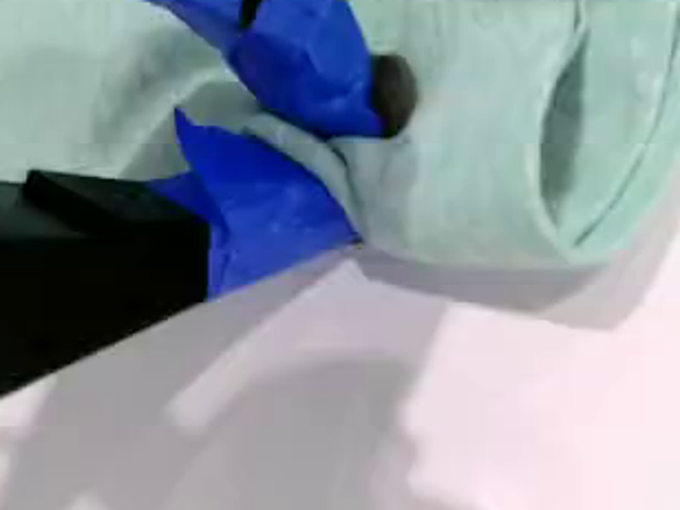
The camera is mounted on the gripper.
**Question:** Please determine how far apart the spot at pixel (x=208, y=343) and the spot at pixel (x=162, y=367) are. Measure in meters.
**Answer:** It's about 0.011 meters.

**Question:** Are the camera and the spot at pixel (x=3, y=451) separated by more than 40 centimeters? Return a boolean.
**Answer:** false

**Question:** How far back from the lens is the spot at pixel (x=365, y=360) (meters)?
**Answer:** Somewhere near 0.146 meters.

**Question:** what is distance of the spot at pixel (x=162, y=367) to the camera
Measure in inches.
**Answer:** 6.7 inches, roughly.

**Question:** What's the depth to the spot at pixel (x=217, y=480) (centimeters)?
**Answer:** It's about 15.9 centimeters away.

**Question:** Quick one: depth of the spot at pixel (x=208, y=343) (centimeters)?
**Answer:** Maybe 16.6 centimeters.

